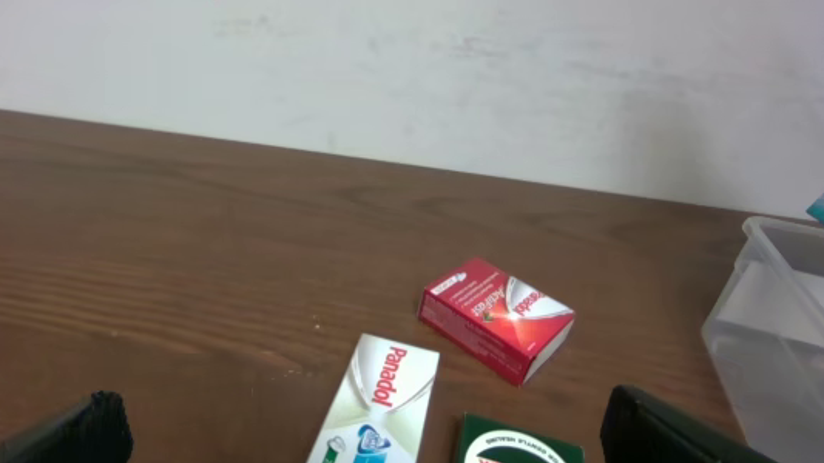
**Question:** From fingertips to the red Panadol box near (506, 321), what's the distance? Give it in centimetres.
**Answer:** 26.4 centimetres

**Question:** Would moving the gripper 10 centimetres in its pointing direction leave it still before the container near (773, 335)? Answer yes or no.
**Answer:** yes

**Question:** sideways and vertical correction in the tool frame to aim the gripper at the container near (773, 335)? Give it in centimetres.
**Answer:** 25.4 centimetres to the right, 11.3 centimetres down

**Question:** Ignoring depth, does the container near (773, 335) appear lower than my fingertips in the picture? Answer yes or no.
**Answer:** no

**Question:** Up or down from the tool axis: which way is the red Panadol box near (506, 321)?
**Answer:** down

